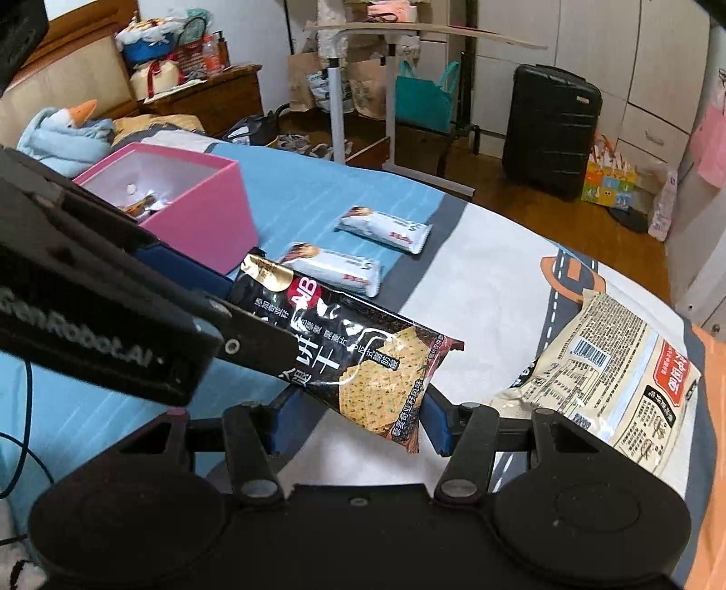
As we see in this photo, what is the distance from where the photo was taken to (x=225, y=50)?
3.058ft

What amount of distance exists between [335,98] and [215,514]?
1010 mm

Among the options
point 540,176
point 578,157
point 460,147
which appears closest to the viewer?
point 578,157

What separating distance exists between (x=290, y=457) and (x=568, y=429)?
186 millimetres

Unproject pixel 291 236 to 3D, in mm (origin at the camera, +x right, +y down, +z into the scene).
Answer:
(-77, -92, 372)

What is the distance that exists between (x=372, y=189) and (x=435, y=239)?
128 mm

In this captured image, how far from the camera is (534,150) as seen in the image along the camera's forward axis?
1.122 meters

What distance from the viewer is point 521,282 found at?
31.2 cm

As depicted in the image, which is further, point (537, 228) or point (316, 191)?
point (537, 228)

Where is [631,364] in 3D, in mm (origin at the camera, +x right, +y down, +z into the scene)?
(208, 36, 194)

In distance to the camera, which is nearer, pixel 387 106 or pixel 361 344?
pixel 361 344

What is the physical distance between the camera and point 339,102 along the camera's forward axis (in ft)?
2.738

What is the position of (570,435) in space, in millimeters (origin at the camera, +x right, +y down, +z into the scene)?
(56, 31, 73)

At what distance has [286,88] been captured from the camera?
1.549 m

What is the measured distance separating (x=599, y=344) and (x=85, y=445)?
44.2 cm

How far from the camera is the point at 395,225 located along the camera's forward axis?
1.122ft

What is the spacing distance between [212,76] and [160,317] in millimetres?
1335

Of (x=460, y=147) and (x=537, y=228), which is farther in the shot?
(x=460, y=147)

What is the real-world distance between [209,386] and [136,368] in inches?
8.43

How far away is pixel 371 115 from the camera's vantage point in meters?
1.330

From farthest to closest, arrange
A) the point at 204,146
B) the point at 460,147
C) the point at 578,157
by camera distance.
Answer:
the point at 460,147 > the point at 578,157 > the point at 204,146

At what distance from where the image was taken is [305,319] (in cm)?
15.7

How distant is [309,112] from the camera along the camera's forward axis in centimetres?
163.0
